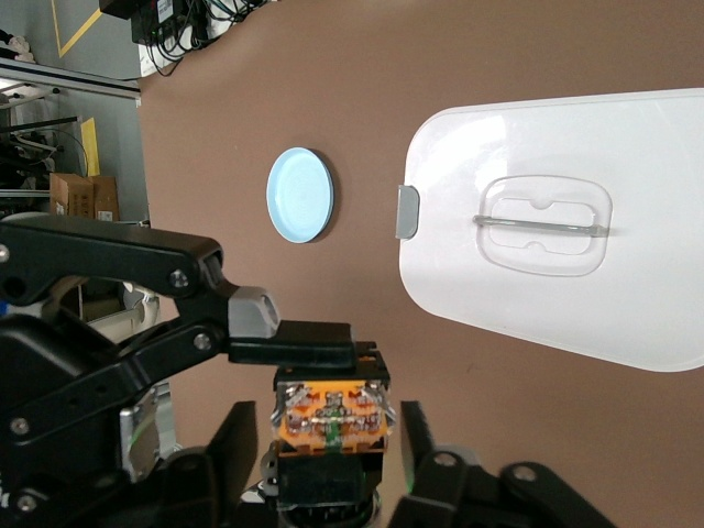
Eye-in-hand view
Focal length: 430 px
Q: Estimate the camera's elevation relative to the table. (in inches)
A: 23.0 inches
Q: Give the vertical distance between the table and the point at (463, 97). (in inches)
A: 0.0 inches
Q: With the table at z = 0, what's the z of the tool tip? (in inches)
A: 18.7 inches
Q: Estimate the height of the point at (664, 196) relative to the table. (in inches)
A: 6.0 inches
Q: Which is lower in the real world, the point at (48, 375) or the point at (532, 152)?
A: The point at (532, 152)
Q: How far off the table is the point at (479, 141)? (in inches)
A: 5.9 inches
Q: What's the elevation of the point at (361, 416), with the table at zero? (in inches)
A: 19.1 inches
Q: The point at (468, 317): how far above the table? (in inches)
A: 5.9 inches
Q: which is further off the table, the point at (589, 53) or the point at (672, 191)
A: The point at (672, 191)
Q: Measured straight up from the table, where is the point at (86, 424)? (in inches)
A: 21.2 inches
